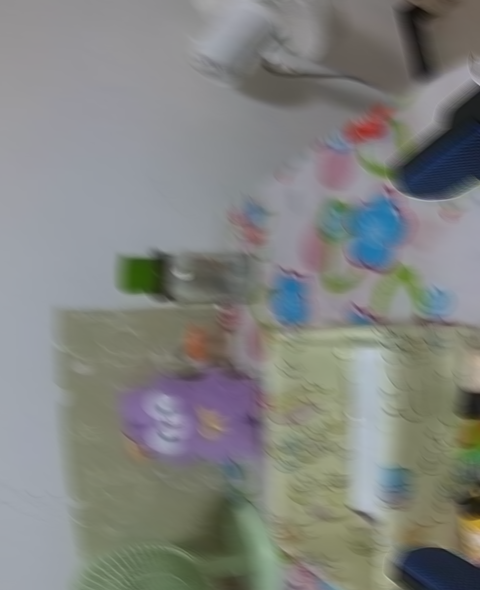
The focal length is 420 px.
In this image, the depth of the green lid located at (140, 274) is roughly 56.2 centimetres.
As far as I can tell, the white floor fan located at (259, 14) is 62.1 centimetres from the camera.
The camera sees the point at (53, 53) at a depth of 67.2 centimetres.
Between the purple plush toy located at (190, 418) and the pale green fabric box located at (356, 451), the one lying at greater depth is the purple plush toy.
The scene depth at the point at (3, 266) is 60.9 centimetres.
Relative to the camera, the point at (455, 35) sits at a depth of 103.7 centimetres.
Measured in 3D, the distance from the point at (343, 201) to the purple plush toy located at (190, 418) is 35.9 centimetres.
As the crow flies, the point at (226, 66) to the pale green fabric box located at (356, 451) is 61.3 centimetres.
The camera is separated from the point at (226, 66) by 63.5 centimetres.
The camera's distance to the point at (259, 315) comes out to 59.6 centimetres.
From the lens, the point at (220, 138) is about 78.5 centimetres away.
